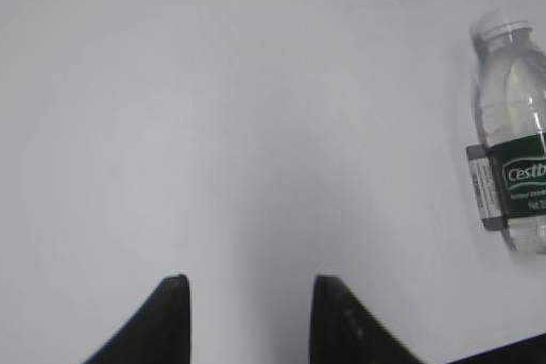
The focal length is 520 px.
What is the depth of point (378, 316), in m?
0.383
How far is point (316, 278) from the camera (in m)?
0.387
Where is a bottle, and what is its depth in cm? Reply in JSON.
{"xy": [526, 104], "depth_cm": 35.3}
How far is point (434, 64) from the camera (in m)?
0.406
